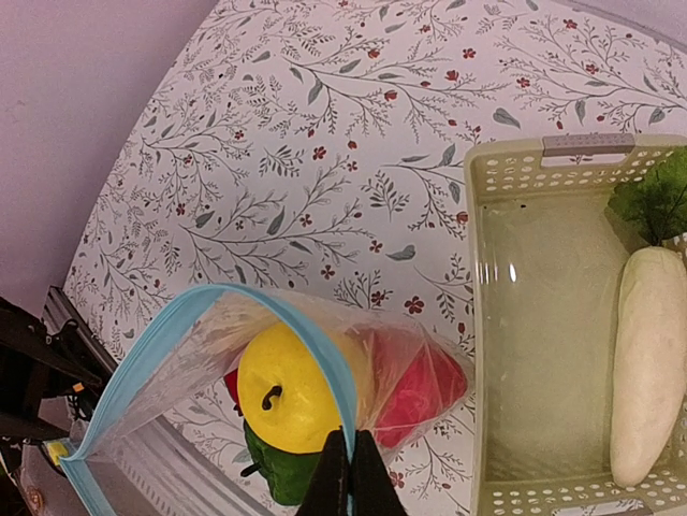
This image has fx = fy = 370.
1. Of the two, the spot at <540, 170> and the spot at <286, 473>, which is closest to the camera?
The nearer one is the spot at <286, 473>.
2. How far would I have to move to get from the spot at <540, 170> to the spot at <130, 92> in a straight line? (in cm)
I get 67.6 cm.
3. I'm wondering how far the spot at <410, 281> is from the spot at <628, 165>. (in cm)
Just about 22.6 cm.
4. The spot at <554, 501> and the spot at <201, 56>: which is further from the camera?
The spot at <201, 56> lies farther out.
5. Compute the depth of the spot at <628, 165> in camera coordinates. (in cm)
Somewhere near 23.7 cm.
